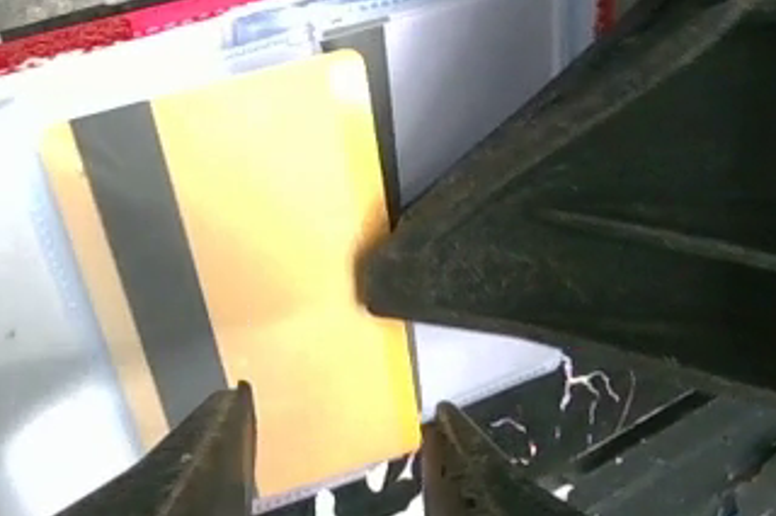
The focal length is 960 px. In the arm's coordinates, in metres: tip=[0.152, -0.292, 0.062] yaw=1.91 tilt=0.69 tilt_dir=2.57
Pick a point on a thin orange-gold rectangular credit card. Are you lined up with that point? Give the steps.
Thin orange-gold rectangular credit card: pixel (221, 204)
Where the gripper would land if lowered straight down: (245, 334)
Offset right in the image ≈ -0.003 m
Offset up in the image ≈ 0.025 m
Image right, in the arm's axes = (cos(yaw), sin(yaw)) = (cos(1.91), sin(1.91)) = (-0.333, 0.943)
Image up, in the arm's axes = (-sin(yaw), cos(yaw)) = (-0.943, -0.333)
Move = offset right · image right + offset up · image up = -0.003 · (-0.333, 0.943) + 0.025 · (-0.943, -0.333) = (-0.023, -0.011) m
New position = tip + move = (0.152, -0.292) + (-0.023, -0.011) = (0.129, -0.303) m
Distance to move = √((-0.023)² + (-0.011)²) = 0.025 m
Lined up (within 0.02 m)? 0.025 ≥ 0.02, so no
